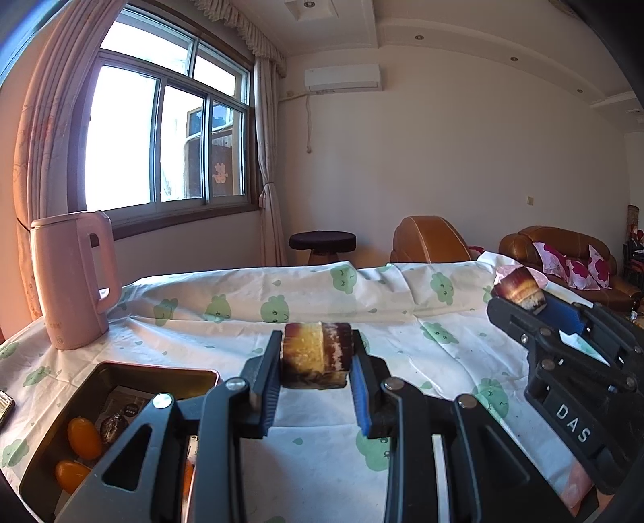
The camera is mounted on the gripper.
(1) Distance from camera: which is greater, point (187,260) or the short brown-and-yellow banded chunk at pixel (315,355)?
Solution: point (187,260)
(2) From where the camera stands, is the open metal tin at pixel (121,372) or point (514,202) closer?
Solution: the open metal tin at pixel (121,372)
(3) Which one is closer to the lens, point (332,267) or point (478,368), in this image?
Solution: point (478,368)
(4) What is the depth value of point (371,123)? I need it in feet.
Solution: 6.8 ft
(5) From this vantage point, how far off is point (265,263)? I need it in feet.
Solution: 7.9 ft
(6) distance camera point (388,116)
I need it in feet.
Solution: 6.6 ft
